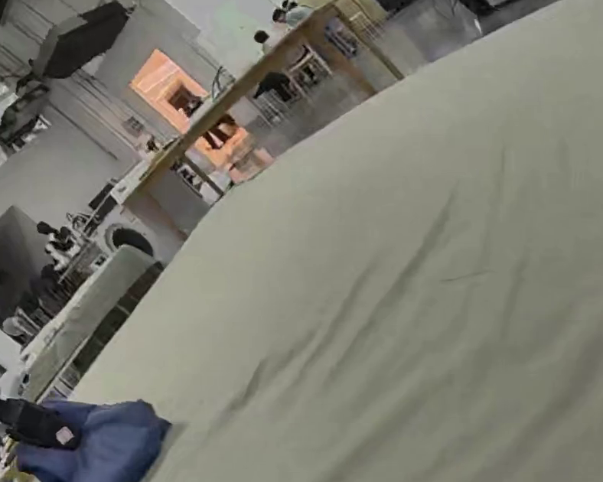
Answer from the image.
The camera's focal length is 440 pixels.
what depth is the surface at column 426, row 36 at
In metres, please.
4.213
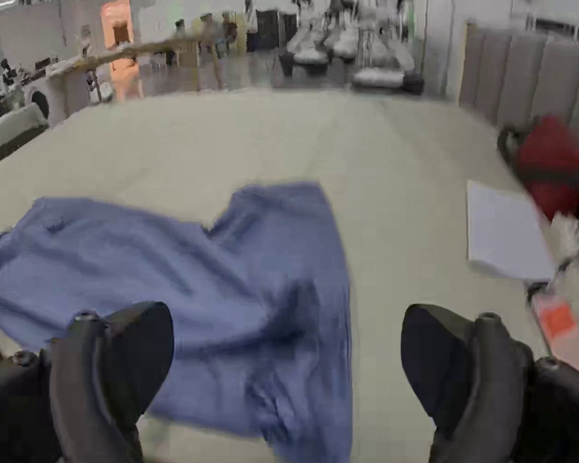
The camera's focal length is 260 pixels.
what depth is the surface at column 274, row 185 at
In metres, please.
0.448
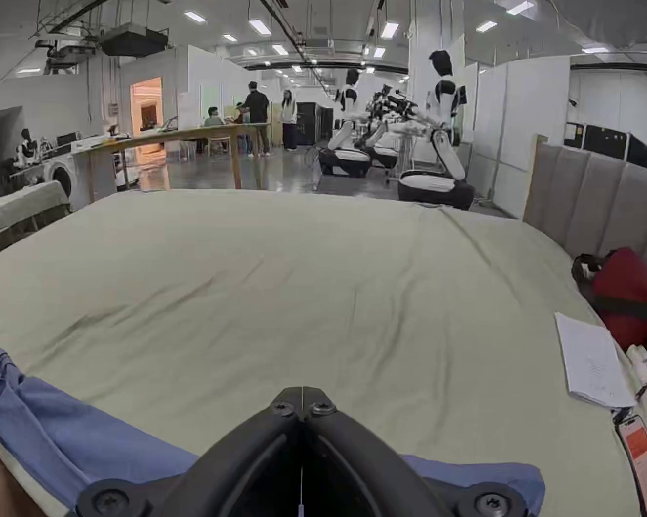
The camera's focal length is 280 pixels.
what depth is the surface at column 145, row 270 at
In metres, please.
0.505
